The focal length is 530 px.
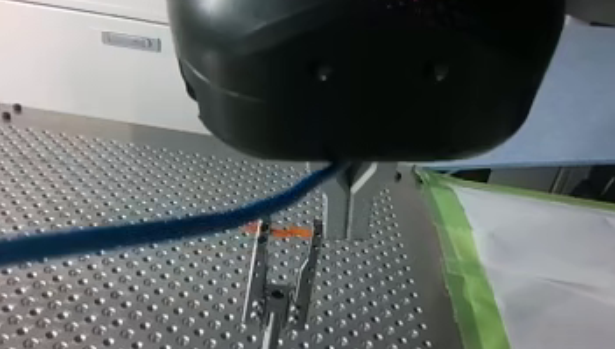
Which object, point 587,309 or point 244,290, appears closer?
point 244,290

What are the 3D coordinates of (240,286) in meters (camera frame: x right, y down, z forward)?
(-0.057, 0.096, 0.451)

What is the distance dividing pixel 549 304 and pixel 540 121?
37.5cm

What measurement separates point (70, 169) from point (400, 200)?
0.375 m

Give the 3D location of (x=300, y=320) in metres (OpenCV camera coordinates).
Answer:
(-0.004, 0.074, 0.267)

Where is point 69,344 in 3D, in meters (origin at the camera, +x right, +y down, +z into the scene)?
(-0.166, 0.119, 0.367)

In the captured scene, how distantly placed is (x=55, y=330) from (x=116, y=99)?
0.876m

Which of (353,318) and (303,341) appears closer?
(303,341)

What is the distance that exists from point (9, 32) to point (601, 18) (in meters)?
1.228

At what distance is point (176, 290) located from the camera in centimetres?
43.5

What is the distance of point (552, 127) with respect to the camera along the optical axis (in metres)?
0.792

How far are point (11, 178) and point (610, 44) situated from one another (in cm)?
102.5

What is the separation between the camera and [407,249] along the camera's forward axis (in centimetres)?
54.4

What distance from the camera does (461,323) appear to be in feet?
1.489

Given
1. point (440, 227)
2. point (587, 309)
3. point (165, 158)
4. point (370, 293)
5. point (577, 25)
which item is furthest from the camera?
point (577, 25)

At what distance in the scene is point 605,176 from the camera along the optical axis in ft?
3.856

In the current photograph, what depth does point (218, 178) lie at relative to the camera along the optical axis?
2.025 feet

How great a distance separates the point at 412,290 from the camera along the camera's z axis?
0.485m

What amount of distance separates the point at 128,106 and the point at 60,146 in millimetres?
576

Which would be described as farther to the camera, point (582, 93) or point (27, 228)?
point (582, 93)

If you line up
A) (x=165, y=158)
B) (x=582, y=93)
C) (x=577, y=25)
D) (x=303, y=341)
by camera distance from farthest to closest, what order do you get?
(x=577, y=25), (x=582, y=93), (x=165, y=158), (x=303, y=341)

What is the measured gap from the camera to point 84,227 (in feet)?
1.615

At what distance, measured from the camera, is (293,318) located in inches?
10.57
